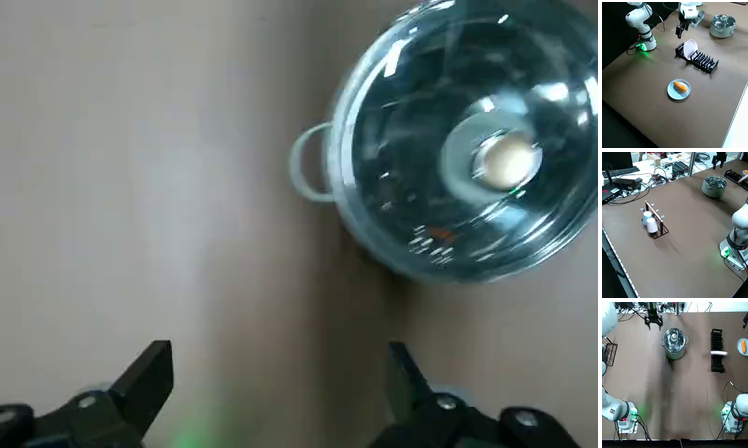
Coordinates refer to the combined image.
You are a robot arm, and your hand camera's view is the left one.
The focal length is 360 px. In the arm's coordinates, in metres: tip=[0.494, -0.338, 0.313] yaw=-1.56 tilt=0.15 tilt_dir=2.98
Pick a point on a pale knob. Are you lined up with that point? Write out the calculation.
Pale knob: at (506, 161)
Where the gripper would land: (304, 202)
Gap right in the picture ≈ 0.145 m
Gap up in the picture ≈ 0.068 m
Picture right, in the arm's axes = (cos(yaw), sin(yaw)) = (cos(-1.56), sin(-1.56)) = (0.011, -1.000)
Picture up, in the arm's axes = (-sin(yaw), cos(yaw)) = (1.000, 0.011)
Move = gap right × picture right + gap up × picture up = 0.145 × (0.011, -1.000) + 0.068 × (1.000, 0.011) = (0.070, -0.144) m
Target = tip + move = (0.494, -0.338) + (0.070, -0.144) = (0.564, -0.482) m
Length of the move = √(0.070² + (-0.144)²) = 0.160 m
Lined up (within 0.02 m)? 0.160 ≥ 0.02, so no
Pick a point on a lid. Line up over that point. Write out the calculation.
Lid: at (467, 140)
Where the gripper would land: (304, 202)
Gap right in the picture ≈ 0.125 m
Gap up in the picture ≈ 0.082 m
Picture right, in the arm's axes = (cos(yaw), sin(yaw)) = (cos(-1.56), sin(-1.56)) = (0.011, -1.000)
Picture up, in the arm's axes = (-sin(yaw), cos(yaw)) = (1.000, 0.011)
Move = gap right × picture right + gap up × picture up = 0.125 × (0.011, -1.000) + 0.082 × (1.000, 0.011) = (0.083, -0.124) m
Target = tip + move = (0.494, -0.338) + (0.083, -0.124) = (0.577, -0.462) m
Length of the move = √(0.083² + (-0.124)²) = 0.149 m
Already lined up (within 0.02 m)? 0.149 ≥ 0.02, so no
